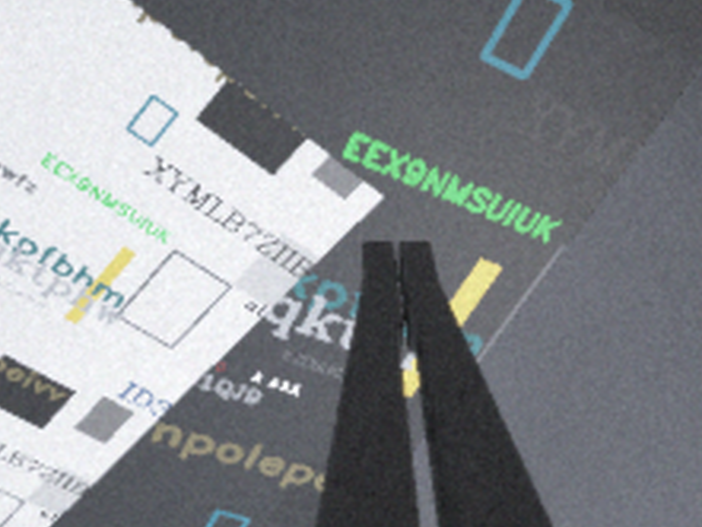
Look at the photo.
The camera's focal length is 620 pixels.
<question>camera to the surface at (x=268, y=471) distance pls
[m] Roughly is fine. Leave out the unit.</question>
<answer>0.34</answer>
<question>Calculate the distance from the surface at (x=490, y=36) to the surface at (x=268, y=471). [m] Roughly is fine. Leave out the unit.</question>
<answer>0.24</answer>
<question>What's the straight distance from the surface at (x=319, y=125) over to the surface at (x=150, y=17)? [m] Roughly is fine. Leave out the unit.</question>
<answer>0.07</answer>
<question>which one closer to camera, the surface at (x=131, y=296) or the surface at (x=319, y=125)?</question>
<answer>surface at (x=319, y=125)</answer>
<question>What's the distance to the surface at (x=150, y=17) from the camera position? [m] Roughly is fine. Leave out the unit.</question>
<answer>0.20</answer>
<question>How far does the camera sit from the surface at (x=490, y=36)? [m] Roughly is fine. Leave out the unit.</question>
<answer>0.21</answer>
